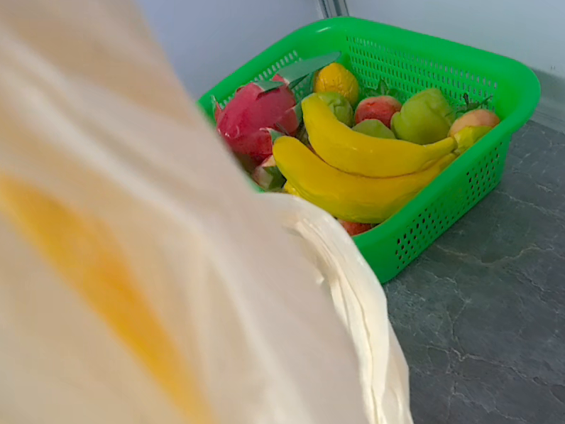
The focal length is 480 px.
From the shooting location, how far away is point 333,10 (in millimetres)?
818

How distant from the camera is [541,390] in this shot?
1.090ft

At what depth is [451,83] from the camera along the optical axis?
0.51m

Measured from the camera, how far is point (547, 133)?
507 millimetres

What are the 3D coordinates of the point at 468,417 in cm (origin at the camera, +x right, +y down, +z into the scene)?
(14.1, 14.6, 33.9)

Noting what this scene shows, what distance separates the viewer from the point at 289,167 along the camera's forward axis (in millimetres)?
480

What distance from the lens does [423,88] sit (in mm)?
556

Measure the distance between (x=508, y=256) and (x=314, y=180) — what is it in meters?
0.19

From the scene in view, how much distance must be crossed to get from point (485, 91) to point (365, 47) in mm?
191

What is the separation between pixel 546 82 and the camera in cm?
52.8

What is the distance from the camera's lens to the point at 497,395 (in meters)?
0.34

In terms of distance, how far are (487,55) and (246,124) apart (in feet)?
0.88

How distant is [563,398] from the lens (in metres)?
0.32

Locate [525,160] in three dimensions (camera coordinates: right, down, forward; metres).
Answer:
(0.257, -0.050, 0.494)

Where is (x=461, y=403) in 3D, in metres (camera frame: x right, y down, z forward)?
(0.139, 0.139, 0.348)
